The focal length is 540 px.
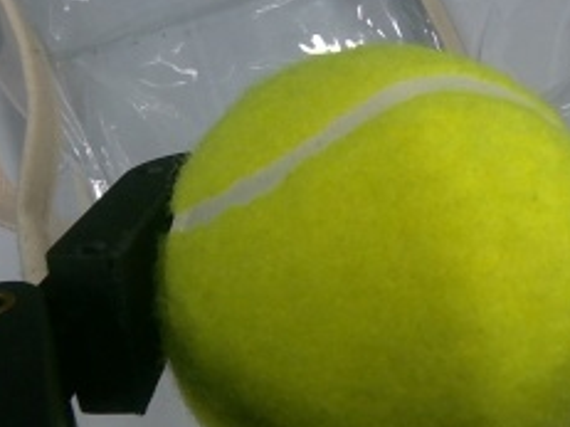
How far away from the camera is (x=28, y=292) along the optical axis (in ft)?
0.255

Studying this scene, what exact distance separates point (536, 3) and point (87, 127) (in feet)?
0.973

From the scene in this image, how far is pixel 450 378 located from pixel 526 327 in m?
0.012

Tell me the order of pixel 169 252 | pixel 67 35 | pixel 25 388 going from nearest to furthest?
pixel 25 388 < pixel 169 252 < pixel 67 35

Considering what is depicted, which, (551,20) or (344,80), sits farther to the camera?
(551,20)

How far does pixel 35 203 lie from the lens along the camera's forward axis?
0.425 ft

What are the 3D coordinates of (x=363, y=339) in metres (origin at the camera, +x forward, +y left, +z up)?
(0.064, -0.010, -0.015)

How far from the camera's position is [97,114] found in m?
0.343

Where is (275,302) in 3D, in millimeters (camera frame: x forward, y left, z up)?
(68, 1, -11)

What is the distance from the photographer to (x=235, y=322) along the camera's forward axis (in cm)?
7.1

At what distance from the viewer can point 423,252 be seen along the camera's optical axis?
0.064 m

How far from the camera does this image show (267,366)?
6.8cm

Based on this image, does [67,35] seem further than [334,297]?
Yes

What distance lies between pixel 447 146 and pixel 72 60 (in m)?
0.336

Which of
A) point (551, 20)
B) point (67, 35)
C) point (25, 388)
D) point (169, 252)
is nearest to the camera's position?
point (25, 388)

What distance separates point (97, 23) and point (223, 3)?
82 millimetres

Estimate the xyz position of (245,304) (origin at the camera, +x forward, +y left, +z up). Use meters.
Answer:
(0.070, 0.005, -0.012)

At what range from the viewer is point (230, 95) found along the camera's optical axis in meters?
0.339

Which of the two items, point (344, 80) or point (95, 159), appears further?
point (95, 159)

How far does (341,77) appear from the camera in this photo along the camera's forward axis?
79mm

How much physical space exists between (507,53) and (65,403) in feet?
1.093

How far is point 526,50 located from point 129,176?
30.6cm

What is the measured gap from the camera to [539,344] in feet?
0.209
